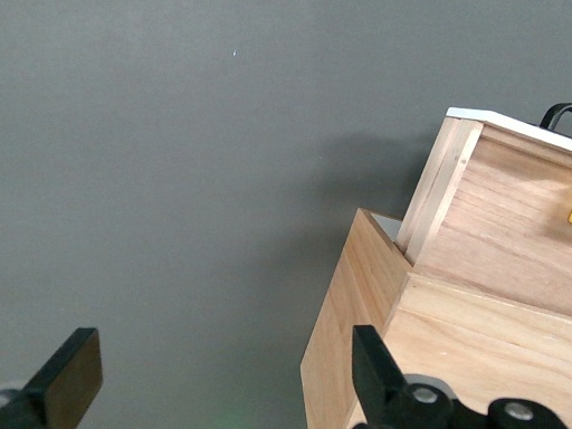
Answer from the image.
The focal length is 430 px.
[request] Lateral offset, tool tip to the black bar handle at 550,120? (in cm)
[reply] 28 cm to the right
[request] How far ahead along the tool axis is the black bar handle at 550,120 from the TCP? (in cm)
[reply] About 23 cm
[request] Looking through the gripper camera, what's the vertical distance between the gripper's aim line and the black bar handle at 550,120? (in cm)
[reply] 11 cm up
